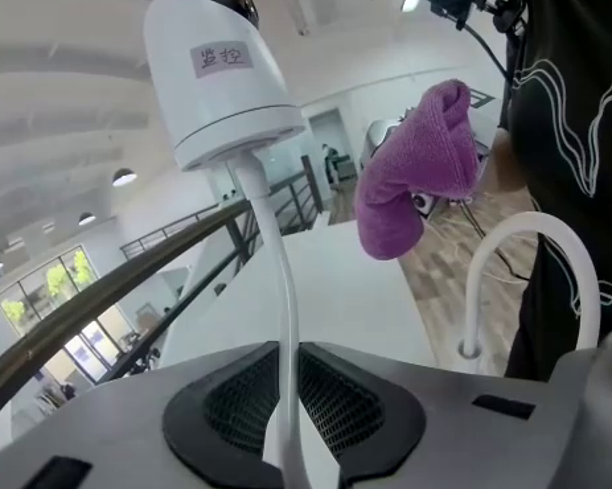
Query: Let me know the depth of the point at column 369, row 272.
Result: It's 56 cm away.
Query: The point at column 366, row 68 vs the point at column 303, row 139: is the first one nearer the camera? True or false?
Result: true
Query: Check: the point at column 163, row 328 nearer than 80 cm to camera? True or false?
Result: true
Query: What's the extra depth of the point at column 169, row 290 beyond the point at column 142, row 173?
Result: The point at column 169, row 290 sits 133 cm further back.
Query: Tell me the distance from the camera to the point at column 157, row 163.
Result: It's roughly 444 cm from the lens.
